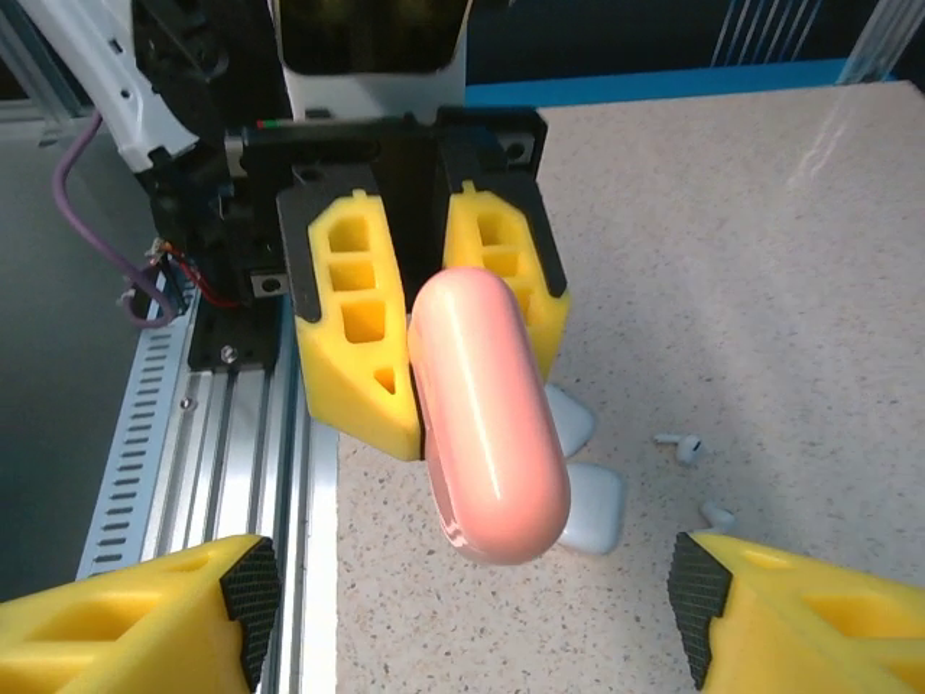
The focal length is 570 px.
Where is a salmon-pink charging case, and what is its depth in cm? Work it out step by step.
Location: (493, 451)
Edge pixels: (450, 270), (518, 563)
Apparent span = sqrt((518 - 450)**2 + (563 - 270)**2) = 301 px
Physical span ~ 5.6 cm
Depth = focal length * physical span / apparent span = 570 * 5.6 / 301 = 10.6 cm
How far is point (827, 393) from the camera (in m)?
0.444
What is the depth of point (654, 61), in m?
0.731
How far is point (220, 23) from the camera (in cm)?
22.6
